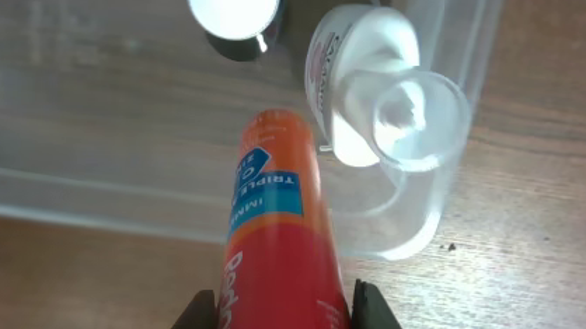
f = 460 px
(1) From where this photo was taken, how far away is the surface at 129,84? I need it in mm. Leave out the unit.
Solution: 267
(2) I'd like the distance from the camera to the surface at 100,27. I need it in mm. Leave out the unit.
Solution: 255
(3) So how far away from us is the surface at 37,107 in this picture? I need it in mm. Leave out the unit.
Solution: 269
(4) I need to know: is the surface at 278,196 nearer the camera than the surface at 450,249 is?
Solution: yes
(5) What's the depth of the surface at 129,261 in this frame? I need it in mm. Leave out the unit.
Solution: 309
(6) The surface at 317,34 from the surface at 450,249, distance? I need it in mm. Leave out the unit.
Solution: 173
(7) Give me the depth of the surface at 317,34. I need it in mm. Leave out the unit.
Solution: 239
